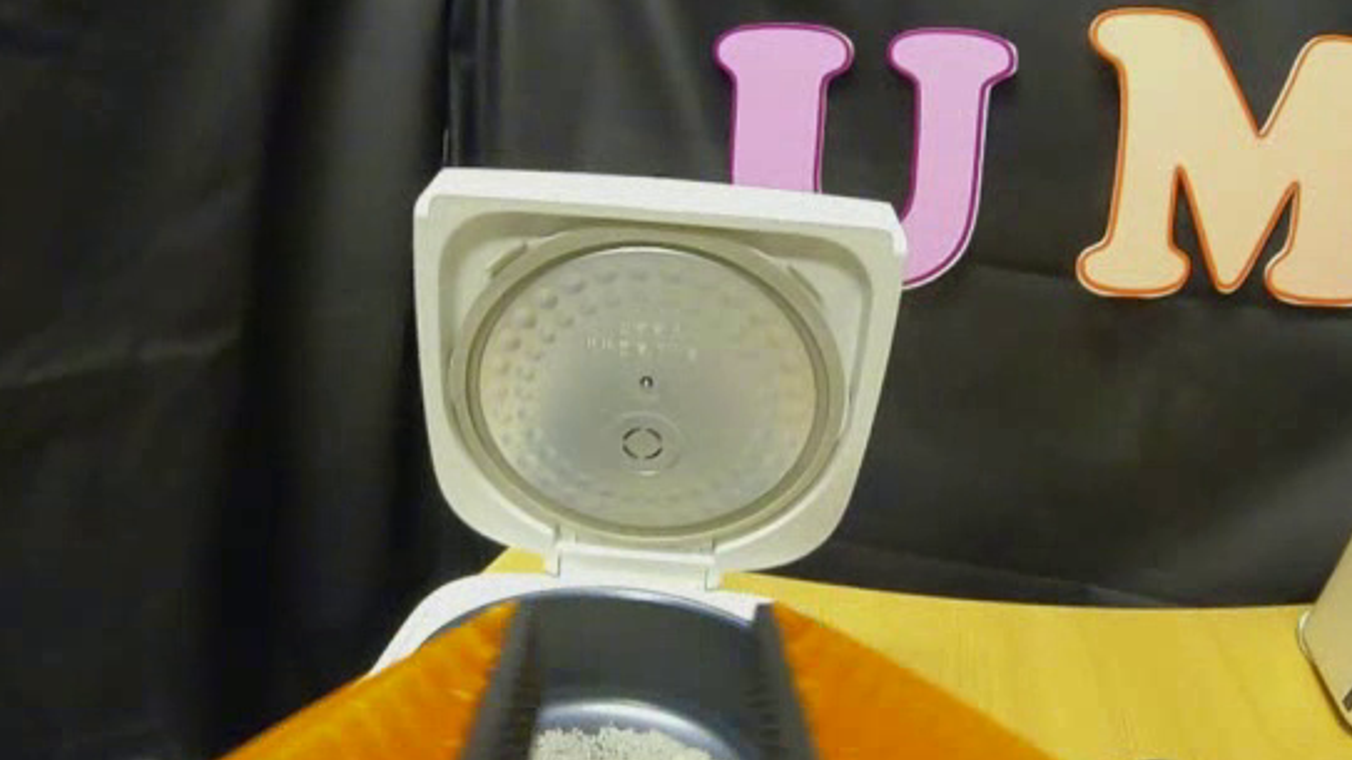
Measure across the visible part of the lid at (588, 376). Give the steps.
Real size ~ 23.1 cm
Endpoints: (420, 365), (877, 397)
Size in pixels = sqrt((877 - 420)**2 + (397 - 365)**2) = 458 px
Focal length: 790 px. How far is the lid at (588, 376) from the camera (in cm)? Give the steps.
Depth = focal length * real size / size in pixels = 790 * 23.1 / 458 = 39.8 cm
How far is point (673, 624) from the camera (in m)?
0.383
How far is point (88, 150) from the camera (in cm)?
47.0
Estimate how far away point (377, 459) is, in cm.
76.9
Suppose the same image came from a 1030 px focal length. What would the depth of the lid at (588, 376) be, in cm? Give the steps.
Depth = focal length * real size / size in pixels = 1030 * 23.1 / 458 = 51.9 cm
